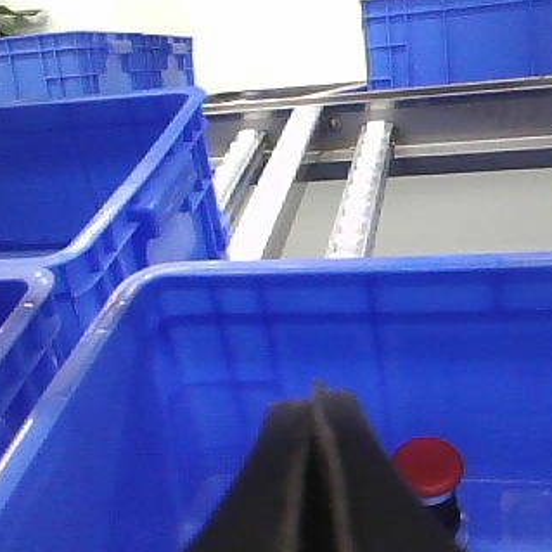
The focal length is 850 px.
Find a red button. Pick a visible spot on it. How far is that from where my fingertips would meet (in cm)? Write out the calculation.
Where the fingertips would meet: pixel (317, 461), depth ~ 11.7 cm
Red button: pixel (430, 464), depth ~ 45.4 cm
Ahead = object depth - fingertip depth = 45.4 - 11.7 = 33.7 cm
Right of the fingertips ~ 6.8 cm
Down from the fingertips ~ 9.4 cm
Distance = sqrt(ahead**2 + right**2 + down**2) = sqrt(33.7**2 + 6.8**2 + 9.4**2) = 35.6 cm
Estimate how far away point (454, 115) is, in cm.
113.4
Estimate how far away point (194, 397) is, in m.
0.54
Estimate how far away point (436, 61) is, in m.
1.50
